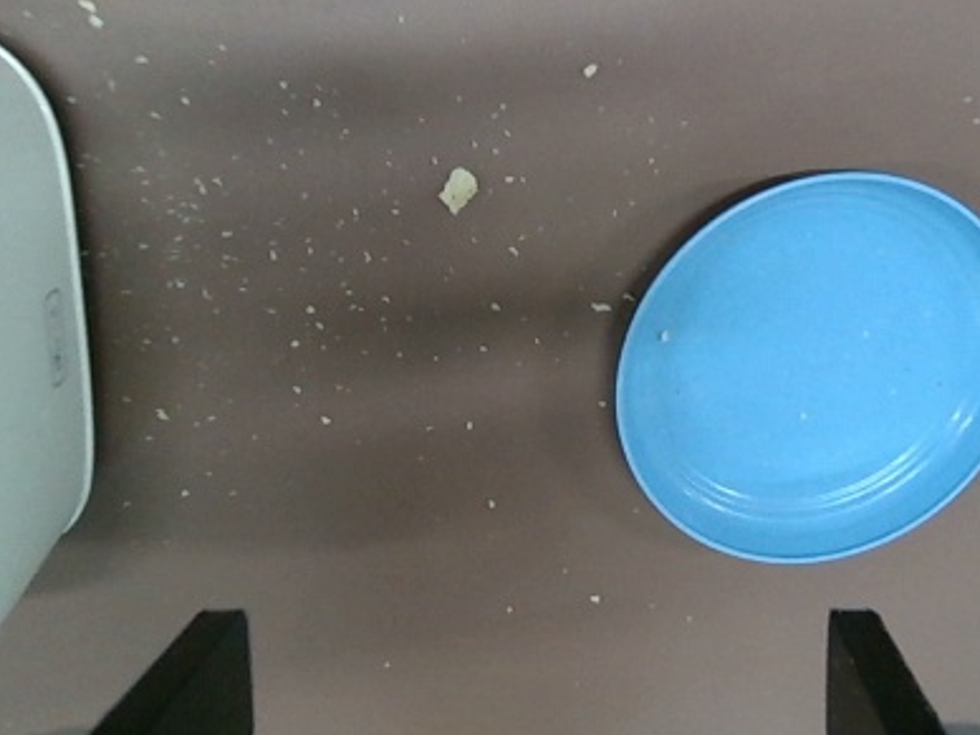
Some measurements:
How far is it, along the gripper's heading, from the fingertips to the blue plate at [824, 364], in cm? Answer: 30.6
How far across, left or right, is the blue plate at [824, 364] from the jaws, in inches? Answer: 4.5 right
